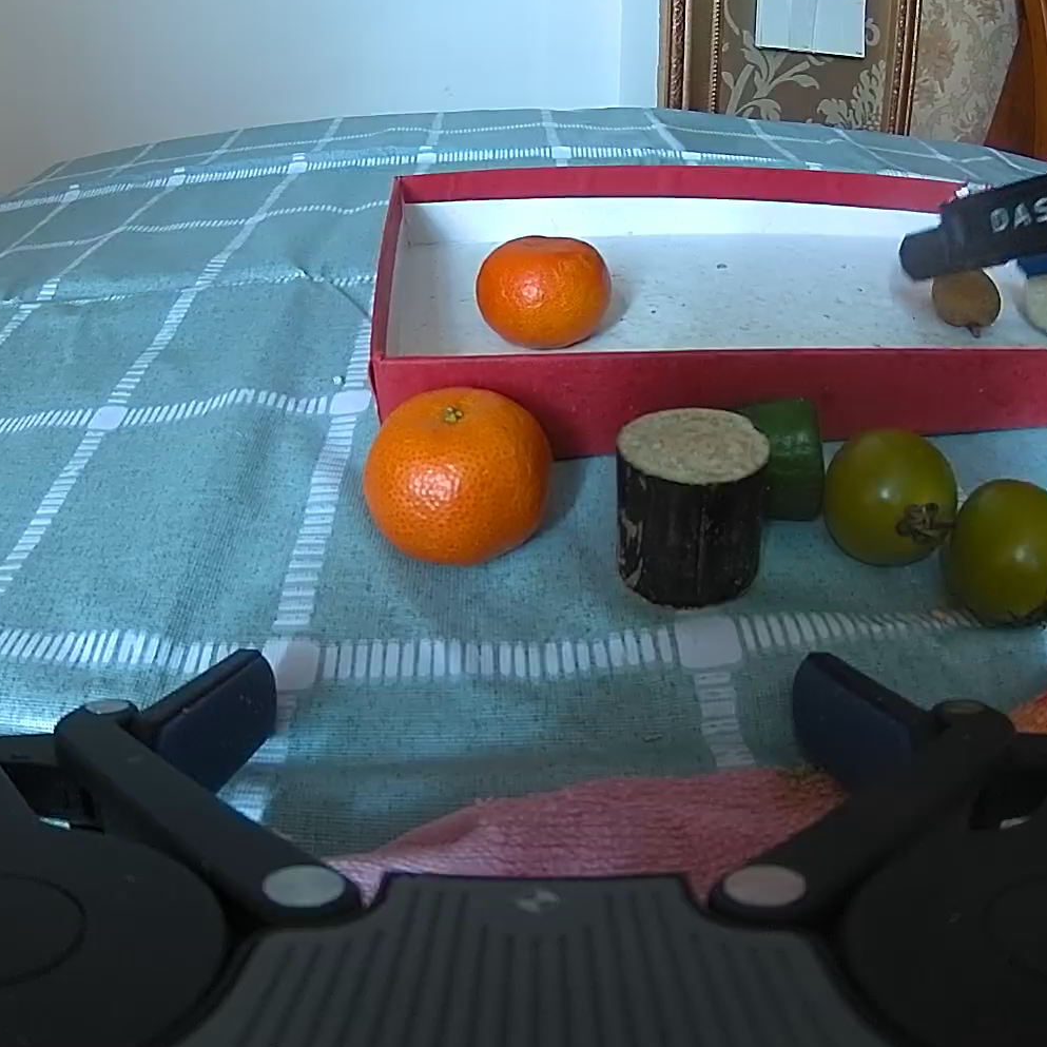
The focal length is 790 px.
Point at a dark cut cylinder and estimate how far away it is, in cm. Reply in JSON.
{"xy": [689, 507], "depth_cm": 16.0}
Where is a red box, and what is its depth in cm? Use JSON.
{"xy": [661, 386], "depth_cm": 20.4}
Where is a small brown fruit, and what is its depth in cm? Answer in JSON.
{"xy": [966, 297], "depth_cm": 28.8}
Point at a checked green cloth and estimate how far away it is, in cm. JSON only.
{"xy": [31, 435], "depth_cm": 23.4}
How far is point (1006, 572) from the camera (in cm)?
15.4
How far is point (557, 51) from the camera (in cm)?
85.2
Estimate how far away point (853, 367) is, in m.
0.207
